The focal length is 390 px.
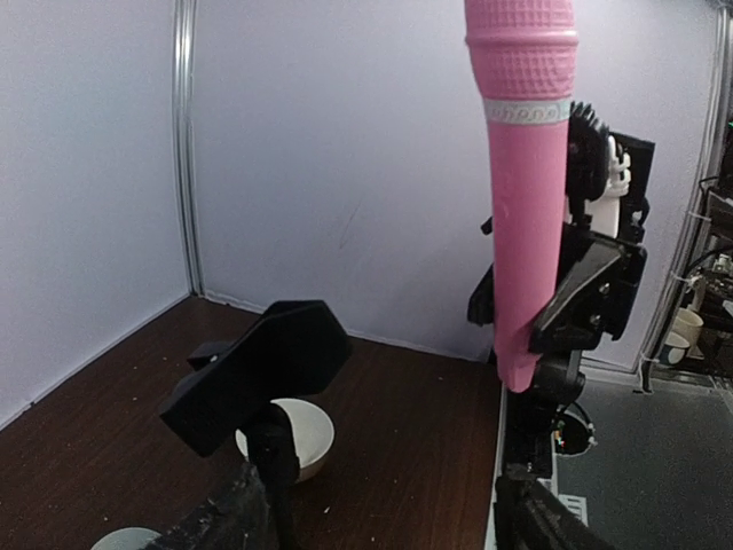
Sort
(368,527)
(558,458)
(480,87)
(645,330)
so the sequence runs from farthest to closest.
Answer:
(645,330) → (558,458) → (368,527) → (480,87)

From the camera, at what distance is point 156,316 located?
2.448ft

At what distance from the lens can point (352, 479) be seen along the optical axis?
1.430ft

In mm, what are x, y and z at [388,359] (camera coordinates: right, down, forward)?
(22, 128, 675)

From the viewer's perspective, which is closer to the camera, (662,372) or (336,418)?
(336,418)

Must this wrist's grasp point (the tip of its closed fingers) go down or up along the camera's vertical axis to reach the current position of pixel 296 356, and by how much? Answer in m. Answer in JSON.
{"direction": "up", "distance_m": 0.028}

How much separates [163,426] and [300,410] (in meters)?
0.217

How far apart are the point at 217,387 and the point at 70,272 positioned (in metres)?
0.644

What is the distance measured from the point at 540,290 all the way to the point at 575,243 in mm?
67

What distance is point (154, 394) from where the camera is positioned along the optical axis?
53.2 cm

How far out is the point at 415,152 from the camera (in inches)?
25.17

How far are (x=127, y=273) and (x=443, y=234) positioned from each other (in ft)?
2.086

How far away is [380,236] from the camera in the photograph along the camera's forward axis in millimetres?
719

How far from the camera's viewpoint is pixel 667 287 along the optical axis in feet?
1.841

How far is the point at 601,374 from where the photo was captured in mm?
633

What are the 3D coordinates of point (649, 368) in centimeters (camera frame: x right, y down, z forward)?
(52.8, 15.7, 60.5)

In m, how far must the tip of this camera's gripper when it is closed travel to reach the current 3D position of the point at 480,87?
0.139

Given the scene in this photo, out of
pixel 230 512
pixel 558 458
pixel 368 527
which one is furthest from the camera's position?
pixel 558 458

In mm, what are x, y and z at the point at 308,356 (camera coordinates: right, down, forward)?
(-24, 25, 136)

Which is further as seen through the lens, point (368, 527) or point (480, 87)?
point (368, 527)

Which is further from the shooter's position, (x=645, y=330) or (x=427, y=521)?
(x=645, y=330)

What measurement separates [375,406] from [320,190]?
411mm

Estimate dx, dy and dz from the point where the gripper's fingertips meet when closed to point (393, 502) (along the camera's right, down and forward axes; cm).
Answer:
(1.9, 20.2, 31.5)

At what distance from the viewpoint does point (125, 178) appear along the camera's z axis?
0.636 m

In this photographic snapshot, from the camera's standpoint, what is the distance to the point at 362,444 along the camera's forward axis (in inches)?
19.37

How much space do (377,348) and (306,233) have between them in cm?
27.1

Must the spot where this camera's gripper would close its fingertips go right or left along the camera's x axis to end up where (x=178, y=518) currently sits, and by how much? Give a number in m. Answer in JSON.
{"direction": "left", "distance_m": 0.230}
